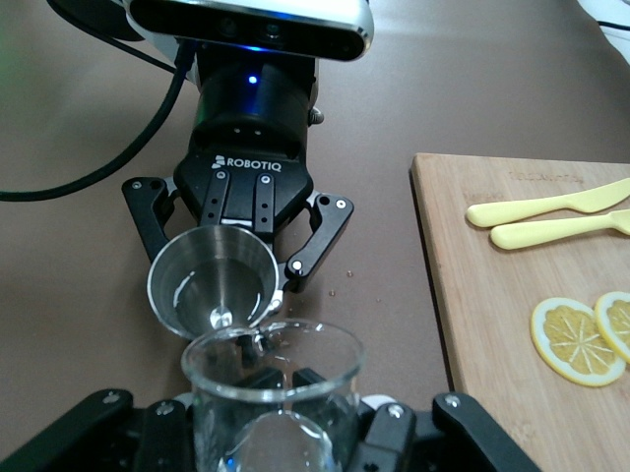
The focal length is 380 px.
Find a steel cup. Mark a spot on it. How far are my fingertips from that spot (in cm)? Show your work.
Where the fingertips would meet: pixel (292, 375), depth ~ 16.4 cm
Steel cup: pixel (211, 279), depth ~ 15.2 cm
Forward = object depth - fingertip depth = 15.2 - 16.4 = -1.2 cm
Right of the fingertips ~ -3.2 cm
Down from the fingertips ~ -4.3 cm
Straight-line distance = sqrt(forward**2 + right**2 + down**2) = sqrt((-1.2)**2 + (-3.2)**2 + (-4.3)**2) = 5.5 cm
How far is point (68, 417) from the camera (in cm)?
9.1
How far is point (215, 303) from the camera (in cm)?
14.9
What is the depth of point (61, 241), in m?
0.301
